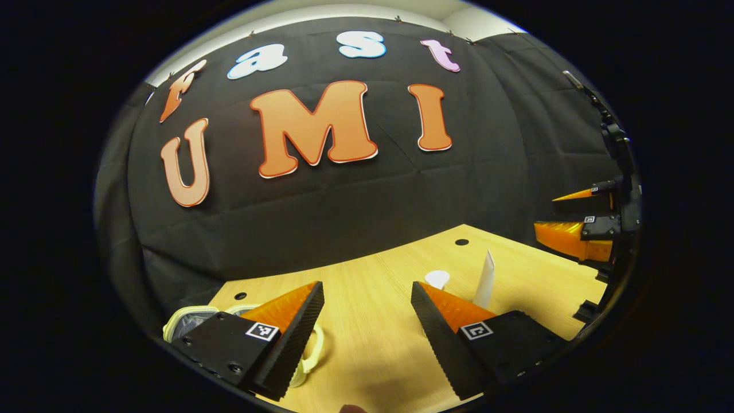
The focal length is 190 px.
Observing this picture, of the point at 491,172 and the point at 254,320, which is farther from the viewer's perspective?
the point at 491,172

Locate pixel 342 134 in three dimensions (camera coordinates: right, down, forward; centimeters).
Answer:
(-7.2, -27.2, 54.1)

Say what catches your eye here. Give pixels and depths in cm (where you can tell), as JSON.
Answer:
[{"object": "tube", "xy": [484, 279], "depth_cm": 26.2}, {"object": "suitcase", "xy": [182, 322]}]

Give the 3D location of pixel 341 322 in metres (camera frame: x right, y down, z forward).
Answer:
(-0.060, 0.325, 0.383)

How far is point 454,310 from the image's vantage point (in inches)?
3.49

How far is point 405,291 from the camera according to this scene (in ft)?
1.535

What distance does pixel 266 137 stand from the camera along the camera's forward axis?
0.465 metres

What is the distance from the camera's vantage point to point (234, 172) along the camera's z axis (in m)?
0.465

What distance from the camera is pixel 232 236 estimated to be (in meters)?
0.524

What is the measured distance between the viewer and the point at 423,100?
574 millimetres

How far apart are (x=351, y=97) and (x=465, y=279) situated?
740 millimetres

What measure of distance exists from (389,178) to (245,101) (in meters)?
0.600

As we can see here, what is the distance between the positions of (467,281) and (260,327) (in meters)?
0.528

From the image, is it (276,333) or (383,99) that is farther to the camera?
(383,99)

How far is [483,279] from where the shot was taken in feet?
0.870

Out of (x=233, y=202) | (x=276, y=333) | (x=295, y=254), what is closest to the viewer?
(x=276, y=333)

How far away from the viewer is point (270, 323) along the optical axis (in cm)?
7.4

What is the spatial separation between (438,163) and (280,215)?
63.4cm
